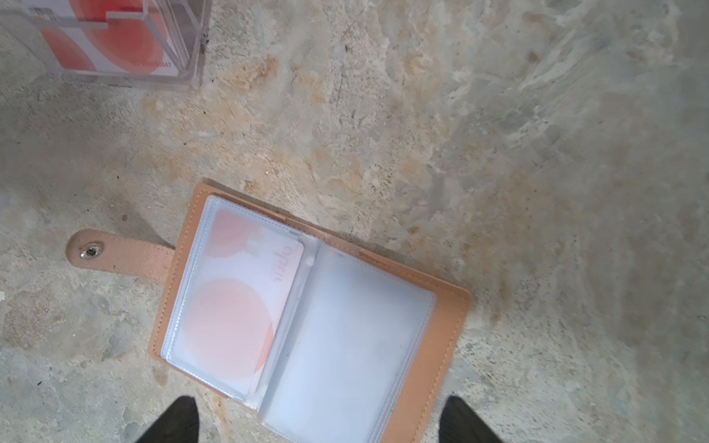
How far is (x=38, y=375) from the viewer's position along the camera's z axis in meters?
0.211

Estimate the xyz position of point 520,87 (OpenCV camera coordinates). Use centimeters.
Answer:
(8.0, -6.1, 17.7)

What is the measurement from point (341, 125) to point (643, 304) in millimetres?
162

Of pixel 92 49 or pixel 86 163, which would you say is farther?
pixel 86 163

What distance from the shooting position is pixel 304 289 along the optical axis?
186mm

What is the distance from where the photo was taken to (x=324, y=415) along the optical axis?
0.600ft

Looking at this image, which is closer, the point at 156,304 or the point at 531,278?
the point at 531,278

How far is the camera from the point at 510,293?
7.00 inches

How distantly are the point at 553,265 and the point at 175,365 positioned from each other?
0.213 meters

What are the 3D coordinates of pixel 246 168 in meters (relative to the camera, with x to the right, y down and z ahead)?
(-0.064, -0.029, 0.193)

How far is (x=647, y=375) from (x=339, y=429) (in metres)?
0.146

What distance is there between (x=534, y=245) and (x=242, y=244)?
15.1 centimetres

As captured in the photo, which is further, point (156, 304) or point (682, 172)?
point (156, 304)

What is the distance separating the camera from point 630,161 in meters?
0.172

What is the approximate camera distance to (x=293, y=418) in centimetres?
18.8

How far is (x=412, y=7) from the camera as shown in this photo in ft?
0.597

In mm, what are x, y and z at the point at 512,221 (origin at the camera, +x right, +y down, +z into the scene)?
(76, 0, 177)

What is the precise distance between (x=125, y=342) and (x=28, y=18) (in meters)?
0.183

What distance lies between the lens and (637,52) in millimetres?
171

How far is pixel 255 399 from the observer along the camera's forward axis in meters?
0.192

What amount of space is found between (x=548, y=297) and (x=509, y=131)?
0.252 feet
